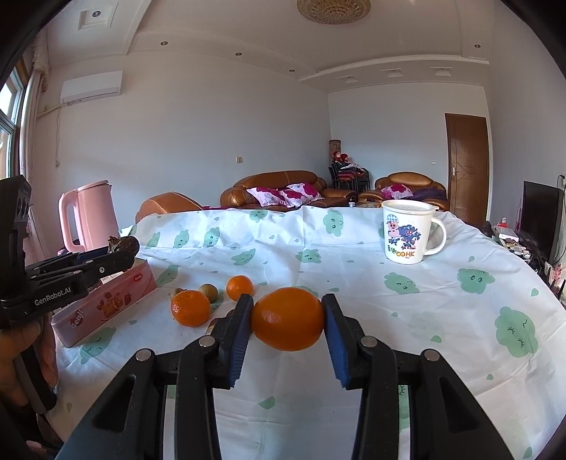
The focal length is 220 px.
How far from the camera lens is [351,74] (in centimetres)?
302.5

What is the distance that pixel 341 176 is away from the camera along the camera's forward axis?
158.61 inches

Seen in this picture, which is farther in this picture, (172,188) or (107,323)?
(172,188)

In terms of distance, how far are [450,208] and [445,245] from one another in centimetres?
409.5

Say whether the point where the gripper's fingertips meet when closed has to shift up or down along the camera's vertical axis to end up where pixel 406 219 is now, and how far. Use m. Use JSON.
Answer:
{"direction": "up", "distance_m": 0.075}

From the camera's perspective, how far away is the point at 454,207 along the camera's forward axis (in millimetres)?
3134

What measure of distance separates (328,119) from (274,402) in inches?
207.17

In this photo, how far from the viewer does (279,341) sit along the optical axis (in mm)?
103

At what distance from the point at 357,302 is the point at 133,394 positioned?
24.6cm

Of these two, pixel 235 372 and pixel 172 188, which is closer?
pixel 235 372

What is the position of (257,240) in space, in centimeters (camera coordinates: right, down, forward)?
(-6.3, -0.7, 47.8)

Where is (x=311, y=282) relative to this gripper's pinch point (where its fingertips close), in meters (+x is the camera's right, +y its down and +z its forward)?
(0.035, 0.018, 0.171)

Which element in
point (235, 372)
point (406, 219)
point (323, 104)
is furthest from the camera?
point (323, 104)

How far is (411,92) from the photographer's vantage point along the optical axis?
296.5cm

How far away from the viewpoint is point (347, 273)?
12.53 inches

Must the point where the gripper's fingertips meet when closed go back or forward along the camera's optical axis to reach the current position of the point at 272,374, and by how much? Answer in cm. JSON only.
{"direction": "forward", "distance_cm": 2.9}

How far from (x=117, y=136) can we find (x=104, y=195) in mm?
2192

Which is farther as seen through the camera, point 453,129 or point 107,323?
point 453,129

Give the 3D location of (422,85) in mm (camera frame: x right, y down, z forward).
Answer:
(2677, -3100, 2733)

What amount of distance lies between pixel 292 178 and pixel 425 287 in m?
3.35

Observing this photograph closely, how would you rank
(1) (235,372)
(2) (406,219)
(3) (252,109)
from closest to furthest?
(1) (235,372) < (2) (406,219) < (3) (252,109)

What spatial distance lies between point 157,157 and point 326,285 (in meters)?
2.67

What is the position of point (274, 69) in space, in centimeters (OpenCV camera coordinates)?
(-20.4, -311.0, 294.3)

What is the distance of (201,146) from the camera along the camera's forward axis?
2.52 meters

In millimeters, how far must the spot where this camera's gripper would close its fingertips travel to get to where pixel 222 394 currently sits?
99

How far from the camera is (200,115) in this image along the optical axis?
2.38m

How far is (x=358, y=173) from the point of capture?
12.881 feet
